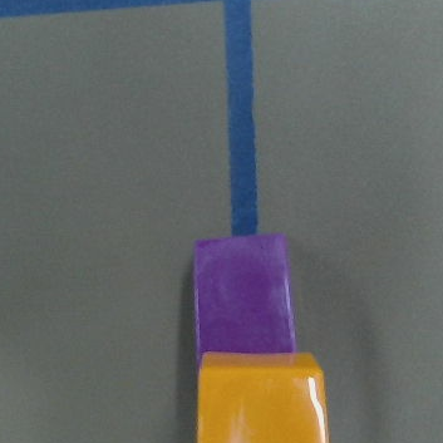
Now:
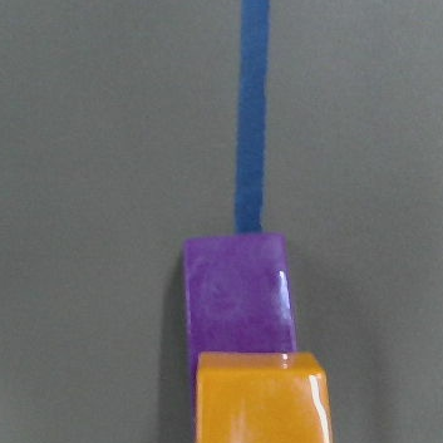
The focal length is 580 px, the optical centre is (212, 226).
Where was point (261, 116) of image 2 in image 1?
[251, 139]
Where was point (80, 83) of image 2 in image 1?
[78, 119]
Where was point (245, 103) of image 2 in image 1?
[234, 128]
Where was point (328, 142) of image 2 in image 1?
[315, 160]
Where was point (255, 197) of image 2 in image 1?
[250, 217]
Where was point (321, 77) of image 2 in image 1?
[305, 98]
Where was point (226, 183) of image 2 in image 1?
[222, 206]
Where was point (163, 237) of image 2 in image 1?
[166, 260]
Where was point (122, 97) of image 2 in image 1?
[118, 130]
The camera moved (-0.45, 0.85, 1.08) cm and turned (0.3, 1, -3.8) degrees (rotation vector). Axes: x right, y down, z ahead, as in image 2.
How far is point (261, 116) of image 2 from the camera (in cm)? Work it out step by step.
Same point in image 1: (251, 139)
Lens distortion: small
Corrected for the turn = (251, 139) rotated by (-0.3, -1, 3.8) degrees = (246, 145)
Shift in y = 145 - 116 = 29 px
Pixels from centre = 145 - 226 = -81 px
Depth = (focal length × move down - pixels from centre × move ahead) / shift = (580 × 0.85 - (-81) × 1.08) / 29 = (493 - (-87.48)) / 29 = 580.48 / 29 = 20.0 cm
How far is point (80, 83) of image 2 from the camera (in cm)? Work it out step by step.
Same point in image 1: (78, 119)
Lens distortion: small
Corrected for the turn = (78, 119) rotated by (-0.3, -1, 3.8) degrees = (75, 113)
Shift in y = 113 - 83 = 30 px
Pixels from centre = 113 - 226 = -113 px
Depth = (focal length × move down - pixels from centre × move ahead) / shift = (580 × 0.85 - (-113) × 1.08) / 30 = (493 - (-122.04)) / 30 = 615.04 / 30 = 20.5 cm
